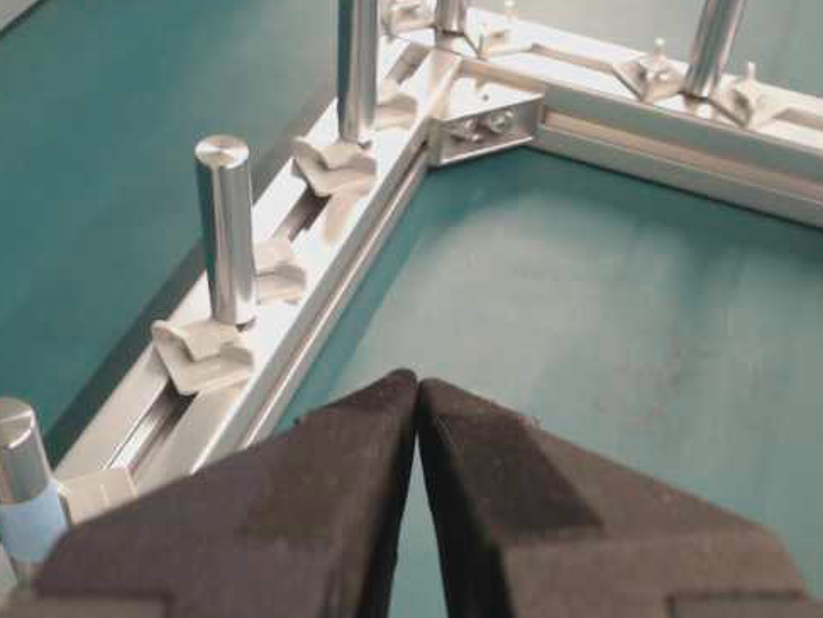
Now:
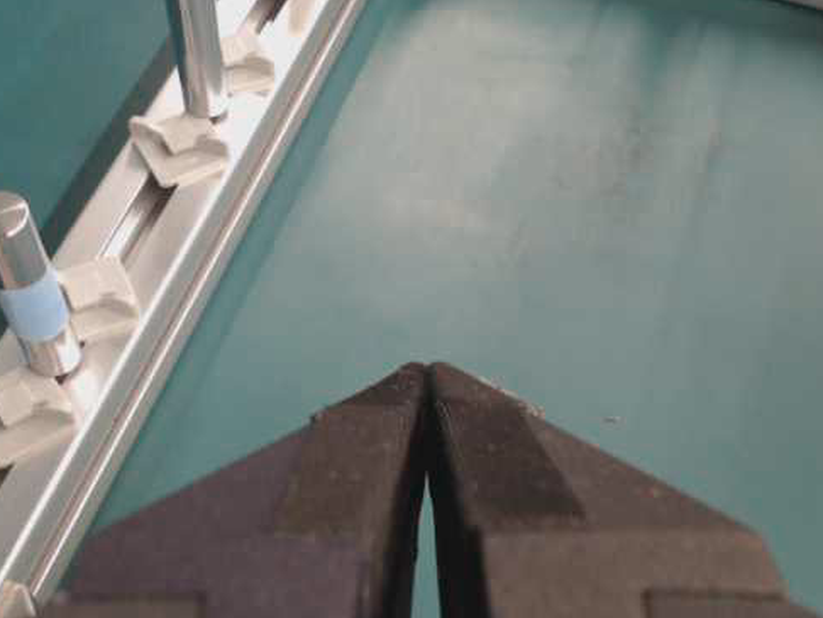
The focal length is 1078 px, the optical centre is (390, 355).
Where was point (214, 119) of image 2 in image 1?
[240, 326]
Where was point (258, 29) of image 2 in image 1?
[291, 237]
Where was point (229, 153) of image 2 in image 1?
[254, 361]
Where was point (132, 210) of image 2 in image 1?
[148, 418]
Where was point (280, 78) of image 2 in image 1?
[311, 287]
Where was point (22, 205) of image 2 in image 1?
[28, 413]
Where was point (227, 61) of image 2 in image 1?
[259, 268]
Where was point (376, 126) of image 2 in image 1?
[407, 339]
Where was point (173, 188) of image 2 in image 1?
[192, 396]
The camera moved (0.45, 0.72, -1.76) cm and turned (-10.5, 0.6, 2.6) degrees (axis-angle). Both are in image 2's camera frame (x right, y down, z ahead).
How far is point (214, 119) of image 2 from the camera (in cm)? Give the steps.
In image 1: (240, 326)
Lens distortion: small
With the camera's turn undone = (240, 326) rotated by (10.5, -0.6, -2.6) degrees = (219, 132)
Parallax in y = 132 − 119 = 13 px
Pixels from centre = 132 − 355 = -223 px
Depth = (focal length × move down − pixels from centre × move ahead) ÷ parallax = (1078 × 0.72 − (-223) × (-1.76)) ÷ 13 = (776.16 − 392.48) ÷ 13 = 383.68 ÷ 13 = 29.5 cm
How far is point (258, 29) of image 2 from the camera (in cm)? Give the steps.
In image 1: (291, 237)
Lens distortion: small
With the camera's turn undone = (291, 237) rotated by (10.5, -0.6, -2.6) degrees = (266, 36)
Parallax in x = 266 − 258 = 8 px, too small to triangulate
Estimated depth ≈ 31.8 cm
